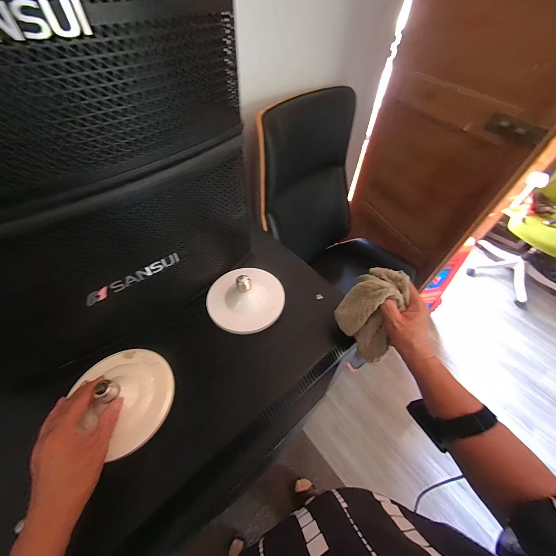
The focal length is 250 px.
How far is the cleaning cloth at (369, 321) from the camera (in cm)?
39.5
